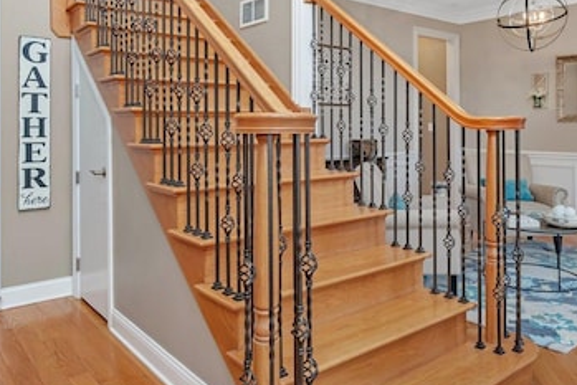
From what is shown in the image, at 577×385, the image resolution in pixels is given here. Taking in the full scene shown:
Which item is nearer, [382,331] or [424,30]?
[382,331]

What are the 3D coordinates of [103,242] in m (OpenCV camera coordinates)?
(-1.12, 0.29, 3.26)

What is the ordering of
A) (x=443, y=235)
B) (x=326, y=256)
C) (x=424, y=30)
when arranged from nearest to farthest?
(x=326, y=256) < (x=443, y=235) < (x=424, y=30)

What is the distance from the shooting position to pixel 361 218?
108 inches

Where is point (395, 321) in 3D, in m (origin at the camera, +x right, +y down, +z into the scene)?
(0.49, 0.57, 2.33)

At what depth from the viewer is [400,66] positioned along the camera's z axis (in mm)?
2850

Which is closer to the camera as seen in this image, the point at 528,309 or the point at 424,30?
the point at 528,309

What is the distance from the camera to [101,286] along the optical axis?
131 inches

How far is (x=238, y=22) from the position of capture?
369 cm

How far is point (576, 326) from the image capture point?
3.14 metres

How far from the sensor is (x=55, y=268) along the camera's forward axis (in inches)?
150

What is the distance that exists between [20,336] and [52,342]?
0.79 ft

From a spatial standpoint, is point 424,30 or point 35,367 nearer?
point 35,367

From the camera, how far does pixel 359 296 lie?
8.07 feet

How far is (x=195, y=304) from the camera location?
2.27 meters

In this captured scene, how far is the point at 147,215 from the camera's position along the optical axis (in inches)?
105

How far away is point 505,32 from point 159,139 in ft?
16.9

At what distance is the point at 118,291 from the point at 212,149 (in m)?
1.00

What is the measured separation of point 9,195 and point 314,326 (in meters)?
2.47

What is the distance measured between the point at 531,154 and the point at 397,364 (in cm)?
480

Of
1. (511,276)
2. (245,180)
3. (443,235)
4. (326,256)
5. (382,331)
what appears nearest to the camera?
(245,180)

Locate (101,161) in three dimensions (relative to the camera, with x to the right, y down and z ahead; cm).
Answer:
(-114, -20, 325)

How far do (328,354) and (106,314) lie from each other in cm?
175
